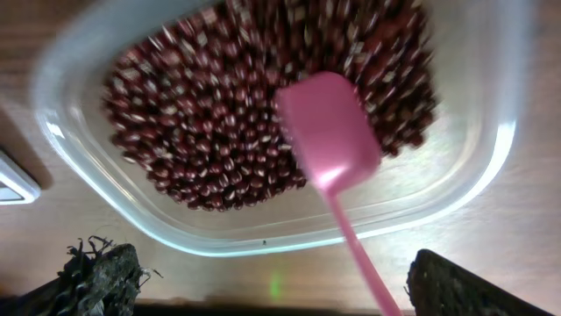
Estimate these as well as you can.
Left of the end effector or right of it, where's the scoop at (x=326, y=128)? Right
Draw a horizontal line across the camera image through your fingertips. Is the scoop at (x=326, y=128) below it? No
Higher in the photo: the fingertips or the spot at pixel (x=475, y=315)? The fingertips
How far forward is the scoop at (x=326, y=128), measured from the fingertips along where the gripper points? ~3.7 centimetres
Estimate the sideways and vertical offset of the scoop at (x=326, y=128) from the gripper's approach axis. 1.9 centimetres to the right, then 3.4 centimetres up
